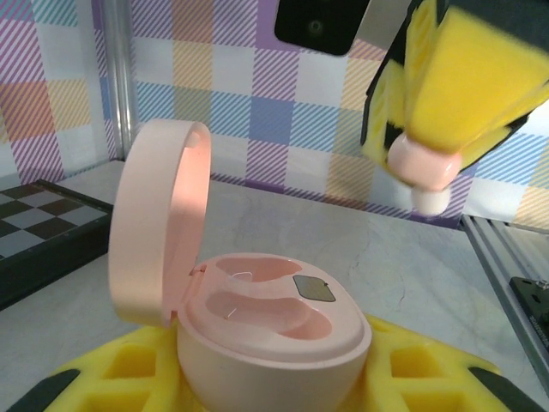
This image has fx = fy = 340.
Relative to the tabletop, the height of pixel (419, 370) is 0.192 meters.
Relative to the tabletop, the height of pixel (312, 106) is 0.158 meters.
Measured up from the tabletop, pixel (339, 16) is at 0.266 meters.
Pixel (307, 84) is 0.196 meters above the tabletop.
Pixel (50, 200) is 0.042 meters above the tabletop.
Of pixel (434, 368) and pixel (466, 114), pixel (434, 368) is lower.
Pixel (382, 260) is 0.000 meters above the tabletop.
